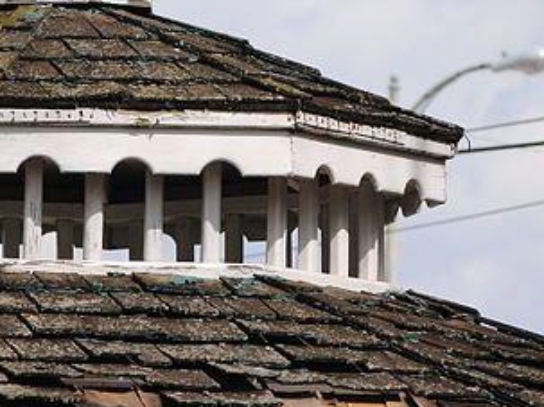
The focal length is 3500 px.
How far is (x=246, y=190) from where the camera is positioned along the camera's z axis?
37250 mm

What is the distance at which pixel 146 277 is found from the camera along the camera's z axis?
116 feet

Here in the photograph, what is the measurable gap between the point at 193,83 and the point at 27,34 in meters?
2.38

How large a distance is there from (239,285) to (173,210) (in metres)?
2.62

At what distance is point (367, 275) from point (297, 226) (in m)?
1.10

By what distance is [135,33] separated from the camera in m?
37.7

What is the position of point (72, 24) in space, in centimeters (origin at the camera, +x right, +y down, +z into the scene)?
(-217, -196, 3805)

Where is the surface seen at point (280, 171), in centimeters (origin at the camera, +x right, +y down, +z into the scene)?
(9, -33, 3523)

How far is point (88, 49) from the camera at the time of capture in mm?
36907

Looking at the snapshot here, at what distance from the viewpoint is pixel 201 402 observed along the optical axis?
31724 mm

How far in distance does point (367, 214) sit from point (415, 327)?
2045 mm

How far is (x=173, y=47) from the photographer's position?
37294 millimetres

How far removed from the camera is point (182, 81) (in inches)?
1416

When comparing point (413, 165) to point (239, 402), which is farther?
point (413, 165)

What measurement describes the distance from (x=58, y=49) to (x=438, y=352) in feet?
17.5

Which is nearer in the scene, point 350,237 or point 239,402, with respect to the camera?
point 239,402

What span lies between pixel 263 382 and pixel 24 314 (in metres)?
2.61

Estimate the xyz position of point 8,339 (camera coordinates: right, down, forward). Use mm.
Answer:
(-2487, 1287, 32928)

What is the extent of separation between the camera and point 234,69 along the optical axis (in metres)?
37.0

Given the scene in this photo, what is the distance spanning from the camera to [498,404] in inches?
1322
